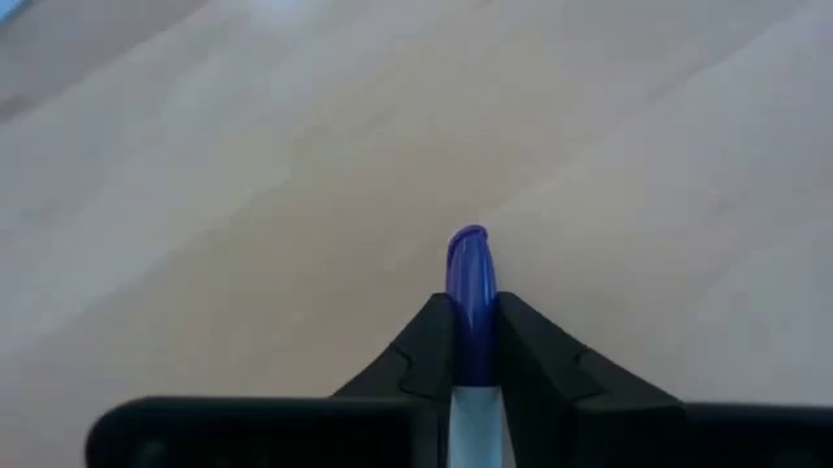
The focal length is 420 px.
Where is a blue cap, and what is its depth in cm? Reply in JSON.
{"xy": [470, 268], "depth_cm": 10.4}
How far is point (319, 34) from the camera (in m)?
0.149
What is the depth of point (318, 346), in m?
0.116
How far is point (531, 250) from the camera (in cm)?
11.4
